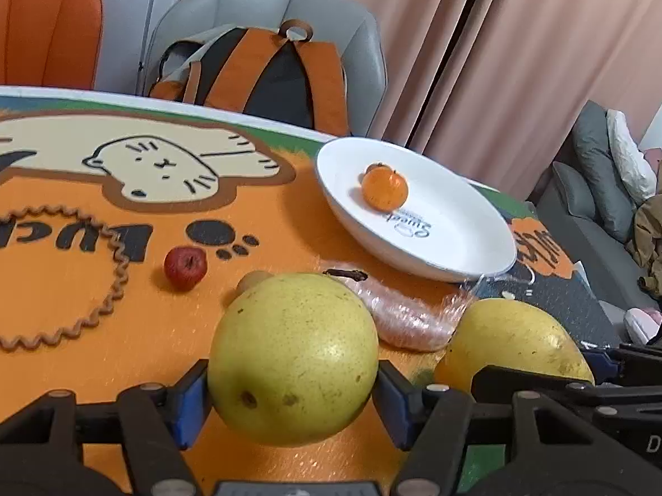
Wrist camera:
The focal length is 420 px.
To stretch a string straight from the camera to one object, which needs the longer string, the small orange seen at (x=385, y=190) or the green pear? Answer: The small orange
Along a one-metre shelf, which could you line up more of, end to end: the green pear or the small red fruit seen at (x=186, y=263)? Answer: The small red fruit
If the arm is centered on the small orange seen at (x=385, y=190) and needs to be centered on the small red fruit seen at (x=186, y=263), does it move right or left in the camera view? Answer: Left
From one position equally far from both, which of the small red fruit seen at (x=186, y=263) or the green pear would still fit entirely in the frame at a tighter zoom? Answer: The small red fruit
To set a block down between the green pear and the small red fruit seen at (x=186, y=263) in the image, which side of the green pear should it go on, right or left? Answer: Left
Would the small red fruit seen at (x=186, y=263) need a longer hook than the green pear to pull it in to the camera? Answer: Yes
